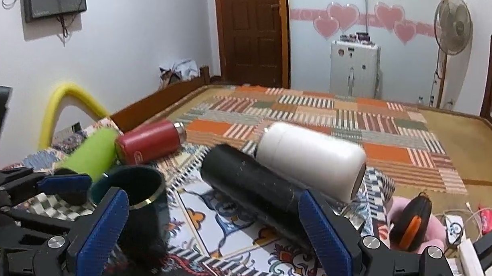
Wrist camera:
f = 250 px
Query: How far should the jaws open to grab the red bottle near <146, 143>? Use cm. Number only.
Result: 6.4
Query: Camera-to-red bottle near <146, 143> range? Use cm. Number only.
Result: 40.8
